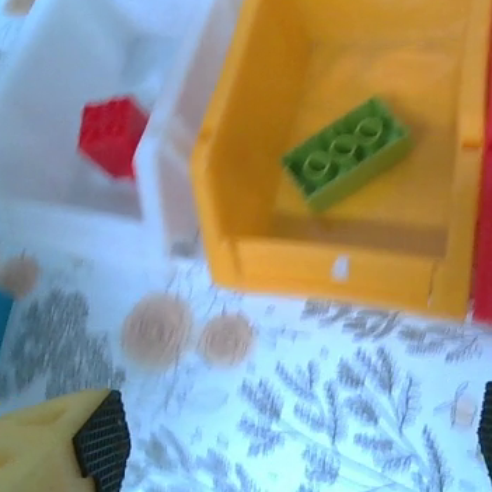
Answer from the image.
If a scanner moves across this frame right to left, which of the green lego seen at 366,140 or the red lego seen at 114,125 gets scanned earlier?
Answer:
The green lego
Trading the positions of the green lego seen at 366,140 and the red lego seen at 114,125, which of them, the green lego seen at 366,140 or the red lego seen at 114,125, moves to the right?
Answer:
The red lego
